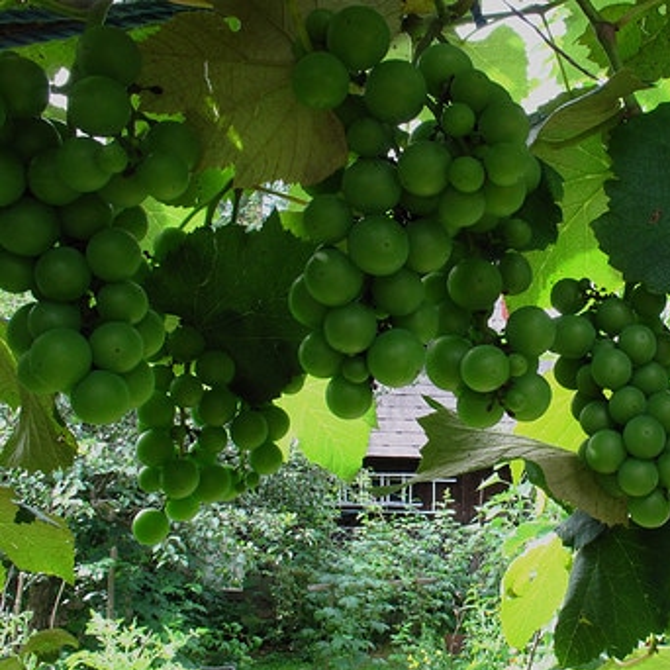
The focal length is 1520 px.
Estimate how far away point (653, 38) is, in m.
0.728
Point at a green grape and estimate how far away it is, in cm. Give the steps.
Location: (57, 359)
Opposite edges: (18, 373), (87, 343)
Span in pixels = sqrt((87 - 18)^2 + (373 - 343)^2) = 75 px
Actual span ≈ 2.1 cm
Distance from the camera = focal length * actual span / span in pixels = 1520 * 2.1 / 75 = 42.6 cm
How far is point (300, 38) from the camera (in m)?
0.474
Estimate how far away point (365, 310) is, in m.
0.454
